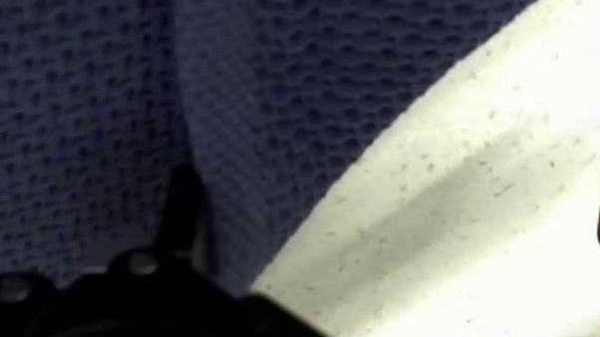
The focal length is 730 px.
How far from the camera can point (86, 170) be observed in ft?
0.49

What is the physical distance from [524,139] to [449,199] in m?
0.03

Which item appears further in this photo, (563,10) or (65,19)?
(563,10)

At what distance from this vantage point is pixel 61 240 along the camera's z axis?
0.16 meters

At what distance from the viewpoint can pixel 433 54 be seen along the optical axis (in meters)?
0.14

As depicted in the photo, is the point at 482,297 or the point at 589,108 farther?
the point at 482,297

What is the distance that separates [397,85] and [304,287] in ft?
0.28

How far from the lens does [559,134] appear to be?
7.64 inches

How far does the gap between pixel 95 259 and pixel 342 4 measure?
8.2 centimetres

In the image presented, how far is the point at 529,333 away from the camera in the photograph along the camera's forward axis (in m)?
0.26

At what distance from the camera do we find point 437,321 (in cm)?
23.4

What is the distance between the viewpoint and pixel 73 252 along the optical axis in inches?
6.39

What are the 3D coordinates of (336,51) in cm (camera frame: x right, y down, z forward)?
(0.7, -2.2, 13.3)

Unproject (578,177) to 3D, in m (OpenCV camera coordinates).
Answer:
(0.078, 0.002, 0.209)

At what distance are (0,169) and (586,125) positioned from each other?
0.473ft

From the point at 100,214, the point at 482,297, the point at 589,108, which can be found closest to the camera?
the point at 100,214

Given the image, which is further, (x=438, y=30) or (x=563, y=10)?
(x=563, y=10)

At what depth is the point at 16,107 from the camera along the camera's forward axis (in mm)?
137

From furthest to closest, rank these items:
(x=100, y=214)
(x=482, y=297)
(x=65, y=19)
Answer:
(x=482, y=297)
(x=100, y=214)
(x=65, y=19)

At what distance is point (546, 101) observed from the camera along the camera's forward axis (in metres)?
0.18

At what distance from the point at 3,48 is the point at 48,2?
13mm

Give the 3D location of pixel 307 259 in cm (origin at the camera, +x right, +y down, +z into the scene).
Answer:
(0.2, 2.4, 19.9)

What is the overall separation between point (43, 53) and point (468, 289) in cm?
15.0
